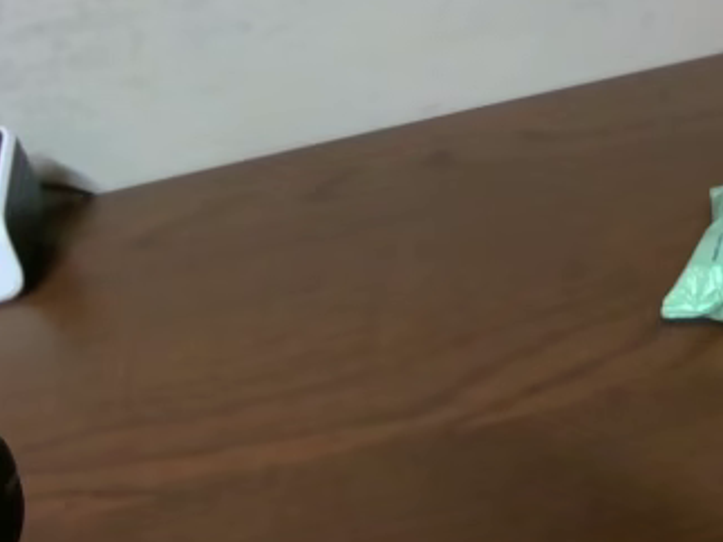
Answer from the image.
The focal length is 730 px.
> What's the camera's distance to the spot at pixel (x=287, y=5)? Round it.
~21 in
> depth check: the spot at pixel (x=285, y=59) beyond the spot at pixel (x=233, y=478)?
yes
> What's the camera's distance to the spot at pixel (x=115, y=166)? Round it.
~23 in
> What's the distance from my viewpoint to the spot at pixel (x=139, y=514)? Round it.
~12 in
